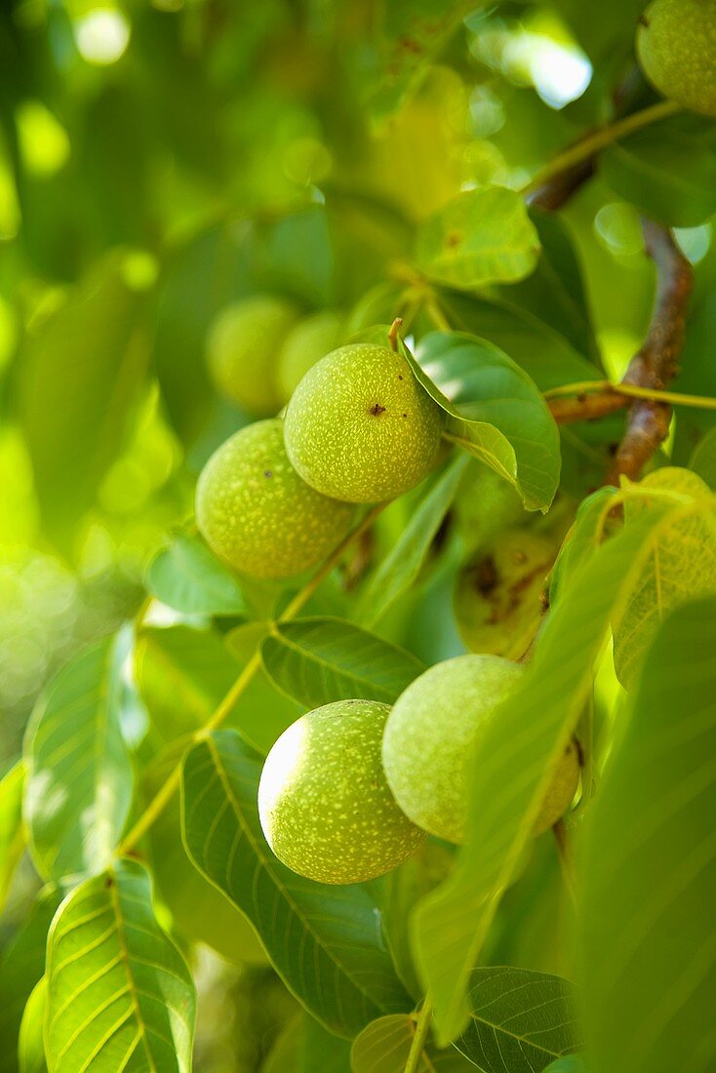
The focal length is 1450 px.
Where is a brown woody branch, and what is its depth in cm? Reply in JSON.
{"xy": [655, 355], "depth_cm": 45.6}
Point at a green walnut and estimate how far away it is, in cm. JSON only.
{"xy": [446, 738], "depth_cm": 32.6}
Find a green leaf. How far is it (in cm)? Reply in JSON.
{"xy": [525, 754], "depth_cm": 29.5}
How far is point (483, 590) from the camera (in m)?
0.469
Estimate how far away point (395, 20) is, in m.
0.482
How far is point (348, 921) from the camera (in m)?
0.395
